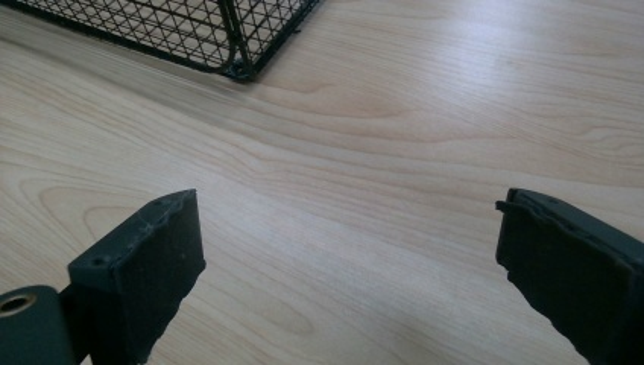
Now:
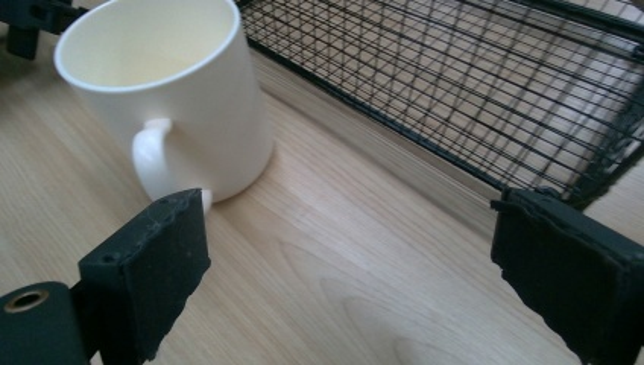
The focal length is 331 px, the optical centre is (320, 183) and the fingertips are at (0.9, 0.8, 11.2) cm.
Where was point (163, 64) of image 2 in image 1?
out of view
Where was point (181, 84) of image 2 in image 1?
out of view
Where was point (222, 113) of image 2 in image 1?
out of view
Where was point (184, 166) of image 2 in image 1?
out of view
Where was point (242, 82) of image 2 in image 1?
out of view
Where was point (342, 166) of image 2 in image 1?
[60, 84]
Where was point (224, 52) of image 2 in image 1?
out of view
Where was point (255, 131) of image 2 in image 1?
out of view
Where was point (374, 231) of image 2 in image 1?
[81, 131]
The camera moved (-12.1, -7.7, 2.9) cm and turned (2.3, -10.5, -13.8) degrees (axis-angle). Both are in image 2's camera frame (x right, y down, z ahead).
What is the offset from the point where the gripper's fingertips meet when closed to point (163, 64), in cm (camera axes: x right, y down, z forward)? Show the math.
Same point in image 1: out of view, so can't triangulate
Depth by eye: about 18.8 cm
Right of the camera = (x - centre x) * depth / focal length = (163 - 320) * 18.8 / 331 = -8.9 cm
Down from the camera = (y - centre y) * depth / focal length = (64 - 183) * 18.8 / 331 = -6.8 cm
Offset = (right, down, depth) - fingertips = (-8.9, -6.8, 18.8) - (0.9, 0.8, 11.2) = (-9.8, -7.6, 7.6) cm
If I closed now, would that point be between the fingertips? no
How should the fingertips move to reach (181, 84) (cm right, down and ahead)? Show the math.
Same point in image 1: out of view, so can't triangulate
Depth by eye: about 13.0 cm
Right of the camera = (x - centre x) * depth / focal length = (181 - 320) * 13.0 / 331 = -5.5 cm
Down from the camera = (y - centre y) * depth / focal length = (84 - 183) * 13.0 / 331 = -3.9 cm
Offset = (right, down, depth) - fingertips = (-5.5, -3.9, 13.0) - (0.9, 0.8, 11.2) = (-6.4, -4.7, 1.8) cm
If I closed now, would that point be between the fingertips? no
